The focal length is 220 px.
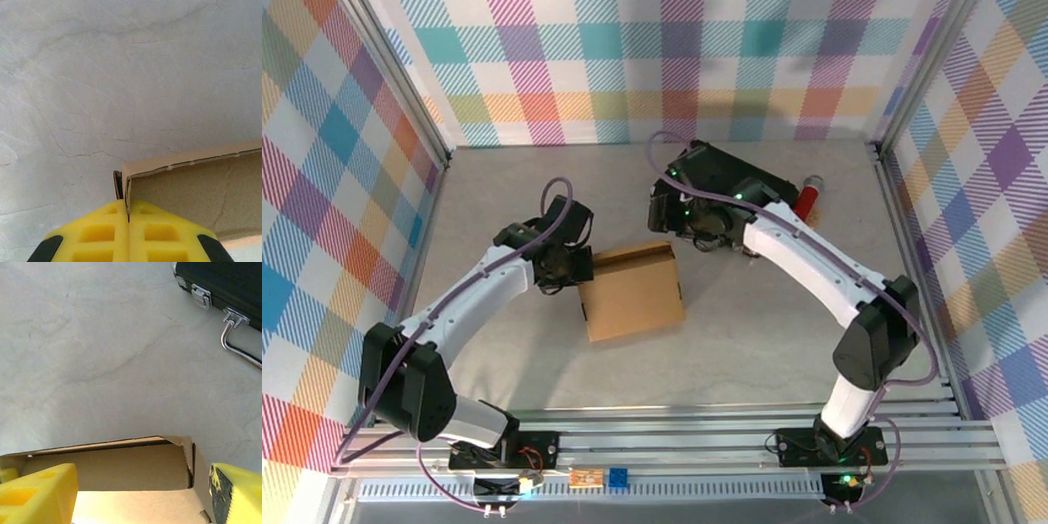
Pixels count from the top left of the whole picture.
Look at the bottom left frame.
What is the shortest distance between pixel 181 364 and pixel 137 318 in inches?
4.20

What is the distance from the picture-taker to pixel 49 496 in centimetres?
6.9

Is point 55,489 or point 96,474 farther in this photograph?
point 96,474

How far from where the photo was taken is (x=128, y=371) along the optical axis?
33.9cm

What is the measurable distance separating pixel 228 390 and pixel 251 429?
0.056 metres

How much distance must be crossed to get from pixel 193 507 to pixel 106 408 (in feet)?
0.672

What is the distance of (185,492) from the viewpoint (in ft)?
0.536

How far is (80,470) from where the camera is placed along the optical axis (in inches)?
8.21

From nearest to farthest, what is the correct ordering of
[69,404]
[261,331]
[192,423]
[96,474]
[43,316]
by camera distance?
[96,474] → [261,331] → [192,423] → [69,404] → [43,316]

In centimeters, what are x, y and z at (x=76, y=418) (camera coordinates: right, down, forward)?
(-9.3, 4.4, 37.4)

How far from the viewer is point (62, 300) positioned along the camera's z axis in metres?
0.412

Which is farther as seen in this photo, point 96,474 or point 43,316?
point 43,316

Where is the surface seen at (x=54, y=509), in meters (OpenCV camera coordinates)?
(-0.026, 0.040, 0.073)

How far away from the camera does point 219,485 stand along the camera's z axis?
0.081 meters

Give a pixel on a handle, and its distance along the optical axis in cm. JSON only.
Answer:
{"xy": [254, 362], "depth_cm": 25.4}

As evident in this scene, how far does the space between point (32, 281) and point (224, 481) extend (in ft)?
1.700

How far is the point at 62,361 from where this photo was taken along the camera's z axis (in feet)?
1.308

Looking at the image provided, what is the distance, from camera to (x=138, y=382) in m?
0.330
